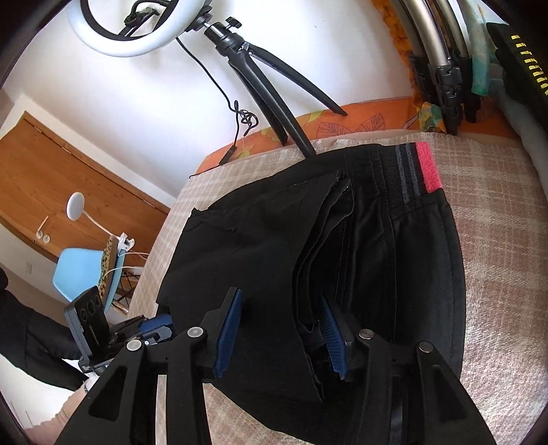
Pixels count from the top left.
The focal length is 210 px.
<question>From where this photo was taken, how far away is point (352, 221) (centimetres)? Number only.</question>
<answer>13.3</answer>
<question>Depth reading at point (141, 162) (centimetres)? Number only.</question>
<answer>105.6</answer>
<question>Assess if point (386, 302) is at a larger distance from the camera than point (250, 181). (yes/no)</question>
<answer>no</answer>
